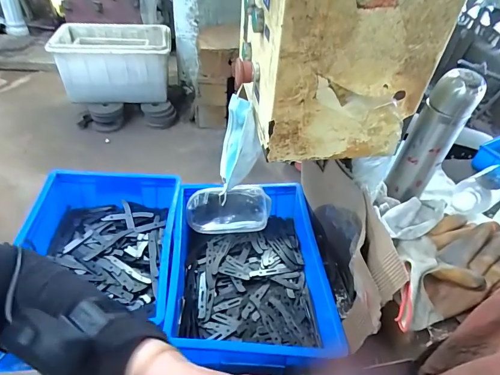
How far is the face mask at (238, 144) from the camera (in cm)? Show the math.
Edge pixels: (241, 89), (224, 204)
Real span ≈ 19.6 cm
Span in pixels = √((241 - 224)² + (204 - 89)²) = 116 px
Focal length ≈ 340 px
Depth = focal length · real span / span in pixels = 340 · 19.6 / 116 = 57.4 cm
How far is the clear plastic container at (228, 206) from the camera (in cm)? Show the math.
Edge pixels: (186, 212), (271, 207)
Real span ≈ 20.7 cm
Span in pixels = √((271 - 186)² + (212 - 207)²) = 85 px
Depth = focal length · real span / span in pixels = 340 · 20.7 / 85 = 82.8 cm
